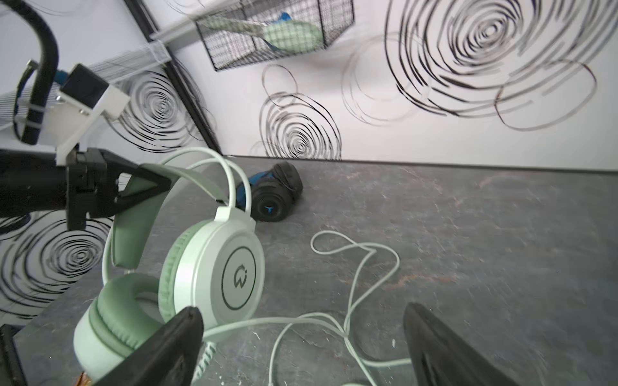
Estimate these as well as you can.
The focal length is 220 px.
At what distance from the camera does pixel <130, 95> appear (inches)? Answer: ~27.6 inches
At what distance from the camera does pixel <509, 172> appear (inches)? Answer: ~17.3 inches
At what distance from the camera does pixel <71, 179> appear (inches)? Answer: ~8.1 inches
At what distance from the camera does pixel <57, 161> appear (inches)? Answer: ~8.2 inches
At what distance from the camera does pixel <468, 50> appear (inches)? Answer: ~15.7 inches
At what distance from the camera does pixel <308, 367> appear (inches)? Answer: ~11.7 inches
